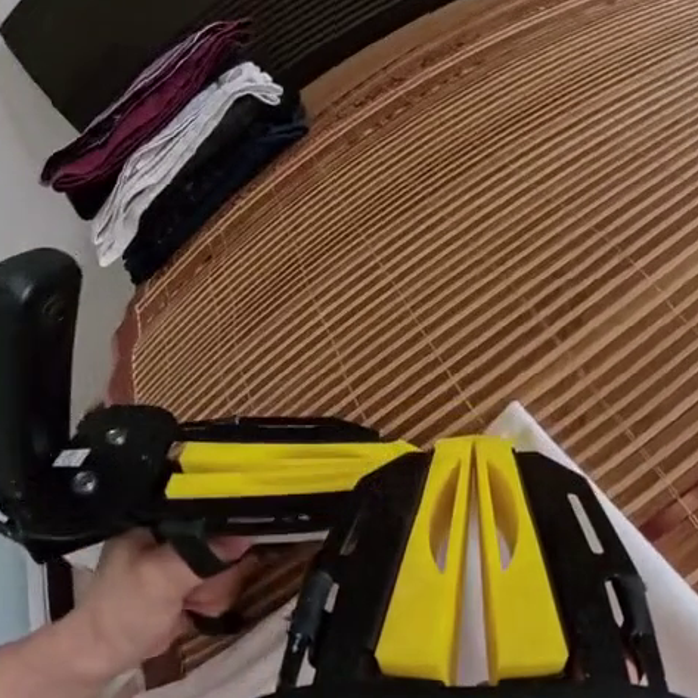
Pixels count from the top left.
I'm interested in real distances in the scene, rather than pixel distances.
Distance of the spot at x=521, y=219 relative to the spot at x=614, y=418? About 174 mm.
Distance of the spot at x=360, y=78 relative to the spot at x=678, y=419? About 747 mm.
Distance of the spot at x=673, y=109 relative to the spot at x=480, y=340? About 284 mm.
